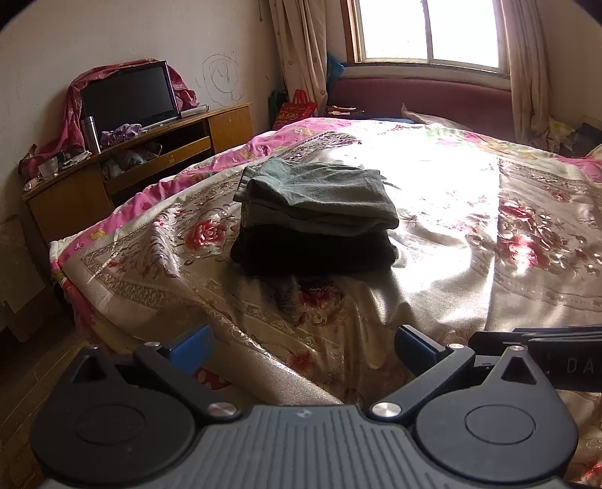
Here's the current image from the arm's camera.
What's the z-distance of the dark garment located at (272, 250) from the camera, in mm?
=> 355 millimeters.
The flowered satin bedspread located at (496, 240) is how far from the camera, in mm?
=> Maybe 373 millimeters.
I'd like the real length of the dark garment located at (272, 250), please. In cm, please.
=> I'd guess 22.4 centimeters.
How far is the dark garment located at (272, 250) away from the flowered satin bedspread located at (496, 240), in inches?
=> The distance is about 13.8 inches.
